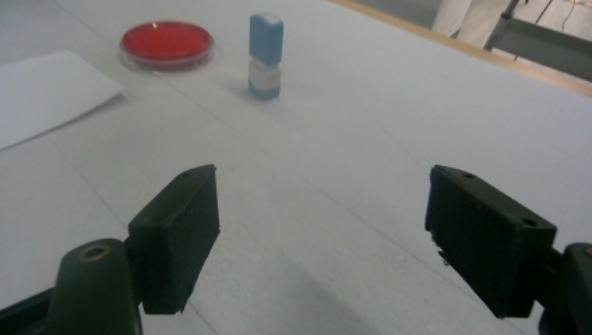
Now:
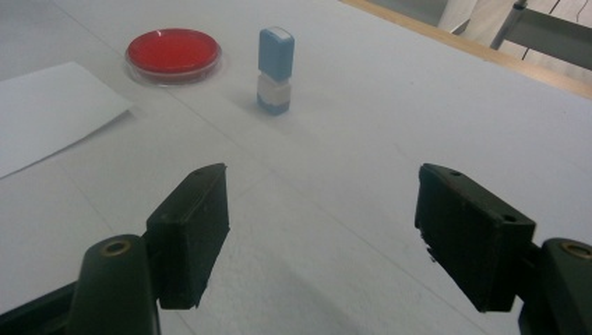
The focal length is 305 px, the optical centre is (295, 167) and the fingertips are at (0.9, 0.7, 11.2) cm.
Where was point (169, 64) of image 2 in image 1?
[162, 52]
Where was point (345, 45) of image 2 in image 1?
[336, 39]
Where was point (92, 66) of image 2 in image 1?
[87, 54]
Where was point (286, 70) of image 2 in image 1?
[276, 54]
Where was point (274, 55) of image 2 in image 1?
[264, 39]
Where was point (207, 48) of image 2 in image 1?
[199, 38]
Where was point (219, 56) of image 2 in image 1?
[212, 46]
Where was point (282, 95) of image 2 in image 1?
[272, 80]
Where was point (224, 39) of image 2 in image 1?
[217, 33]
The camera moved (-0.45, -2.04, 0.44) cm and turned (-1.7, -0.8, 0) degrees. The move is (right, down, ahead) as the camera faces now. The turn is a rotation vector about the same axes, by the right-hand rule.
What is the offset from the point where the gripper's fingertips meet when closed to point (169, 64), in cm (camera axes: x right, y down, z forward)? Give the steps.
Same point in image 1: (162, 52)
Lens distortion: small
With the camera's turn undone = (162, 52) rotated by (1.7, 0.8, 0) degrees = (166, 42)
Shift in y = 42 - 64 = -22 px
Pixels from centre = 42 - 167 = -125 px
Depth = (focal length × move down - pixels from centre × move ahead) / shift = (305 × (-2.04) - (-125) × 0.44) / (-22) = (-622.2 - (-55)) / (-22) = -567.2 / (-22) = 25.8 cm
Right of the camera = (x - centre x) × depth / focal length = (169 - 295) × 25.8 / 305 = -10.7 cm
Down from the camera = (y - centre y) × depth / focal length = (64 - 167) × 25.8 / 305 = -8.7 cm
From the fingertips = (right, down, depth) - fingertips = (-10.7, -8.7, 25.8) - (0.9, 0.7, 11.2) = (-11.6, -9.4, 14.6) cm
Between the fingers? no
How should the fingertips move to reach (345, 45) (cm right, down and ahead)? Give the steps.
Same point in image 1: (336, 39)
Lens distortion: small
With the camera's turn undone = (336, 39) rotated by (1.7, 0.8, 0) degrees = (341, 28)
Shift in y = 28 - 45 = -17 px
Pixels from centre = 28 - 167 = -139 px
Depth = (focal length × move down - pixels from centre × move ahead) / shift = (305 × (-2.04) - (-139) × 0.44) / (-17) = (-622.2 - (-61.16)) / (-17) = -561.04 / (-17) = 33.0 cm
Right of the camera = (x - centre x) × depth / focal length = (345 - 295) × 33.0 / 305 = 5.4 cm
Down from the camera = (y - centre y) × depth / focal length = (45 - 167) × 33.0 / 305 = -13.2 cm
From the fingertips = (right, down, depth) - fingertips = (5.4, -13.2, 33.0) - (0.9, 0.7, 11.2) = (4.5, -13.9, 21.8) cm
Between the fingers? no
